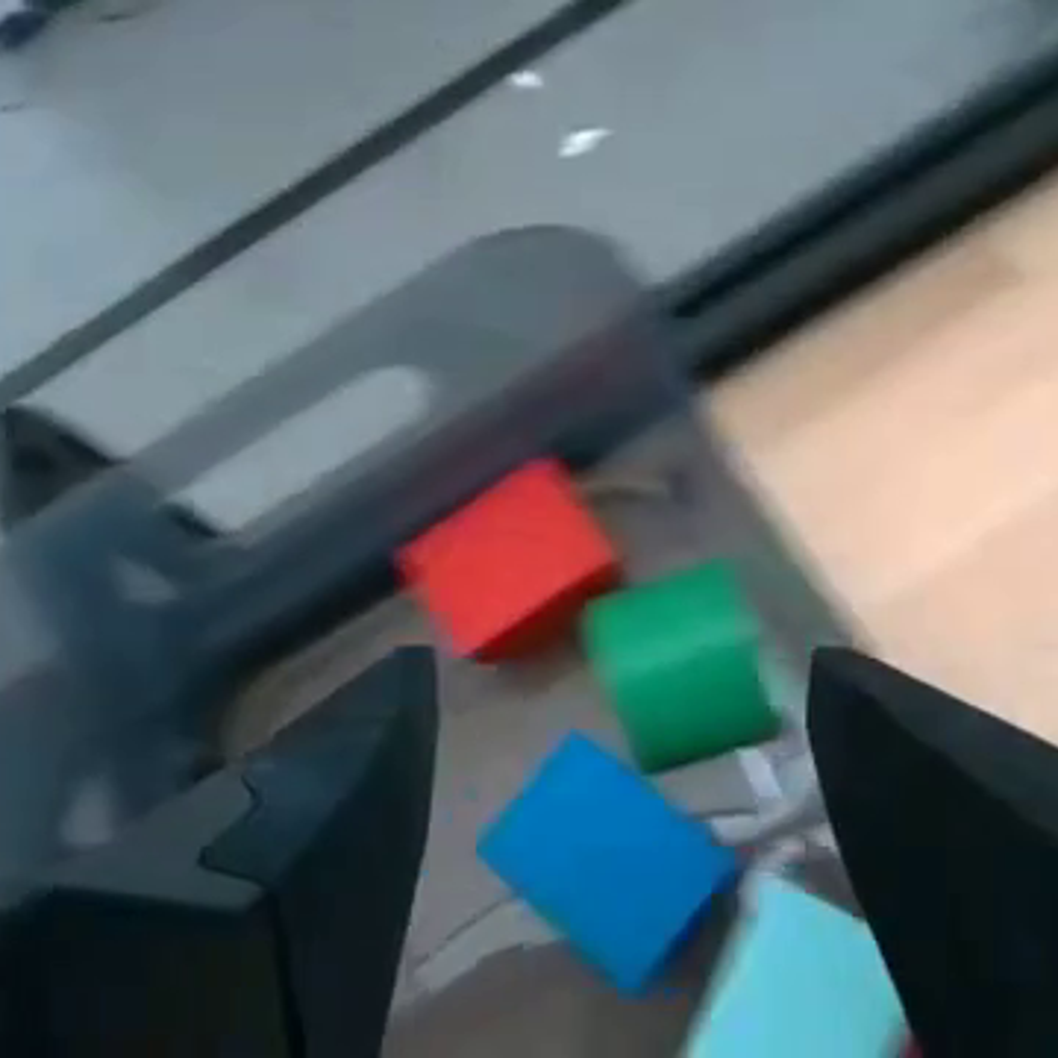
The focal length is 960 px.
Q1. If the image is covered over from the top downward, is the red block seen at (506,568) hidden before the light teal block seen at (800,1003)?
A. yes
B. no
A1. A

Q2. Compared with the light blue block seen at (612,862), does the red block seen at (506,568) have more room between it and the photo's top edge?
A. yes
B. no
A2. B

